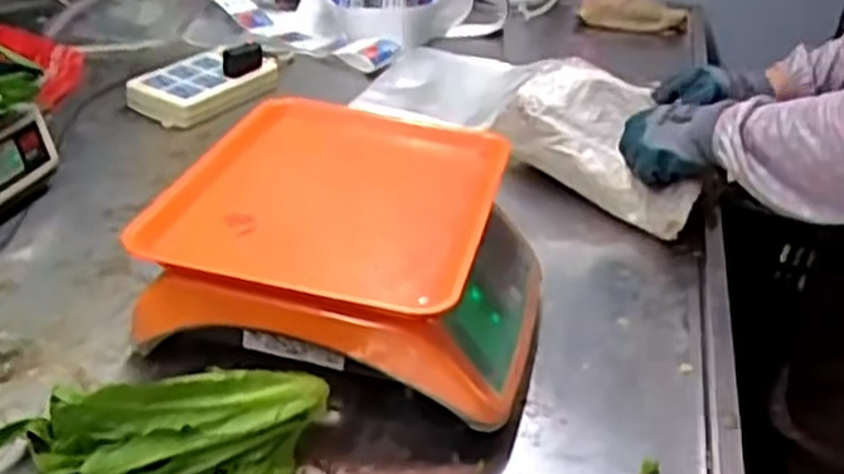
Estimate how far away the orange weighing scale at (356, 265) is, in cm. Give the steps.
Edges: (121, 231), (533, 329)
Real size ≈ 33.9 cm
Size in pixels = sqrt((533 - 121)^2 + (329 - 231)^2) = 423 px
Focal length ≈ 890 px
Depth = focal length * real size / size in pixels = 890 * 33.9 / 423 = 71.3 cm
